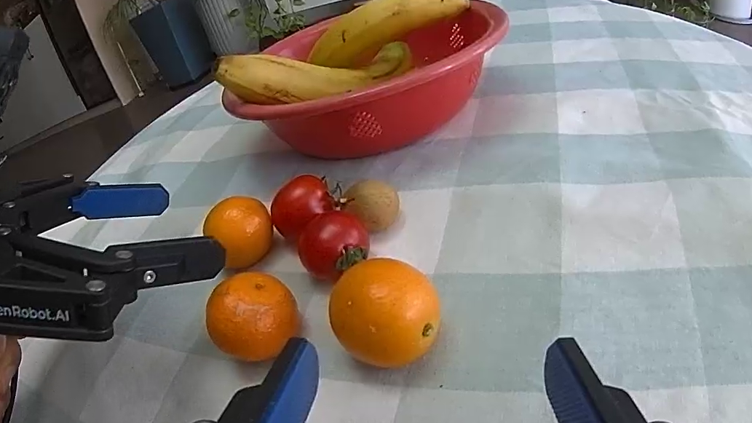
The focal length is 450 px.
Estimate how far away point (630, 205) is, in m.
0.189
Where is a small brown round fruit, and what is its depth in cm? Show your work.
Location: (372, 201)
Edges: (354, 184), (394, 221)
Apparent size = √((394 − 354)² + (221 − 184)²) = 54 px
Actual size ≈ 2.5 cm
Distance = focal length × actual size / apparent size = 450 × 2.5 / 54 = 20.8 cm
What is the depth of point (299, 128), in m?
0.231
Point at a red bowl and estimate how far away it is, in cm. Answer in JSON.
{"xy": [380, 119], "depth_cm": 22.9}
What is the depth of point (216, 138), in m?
0.342
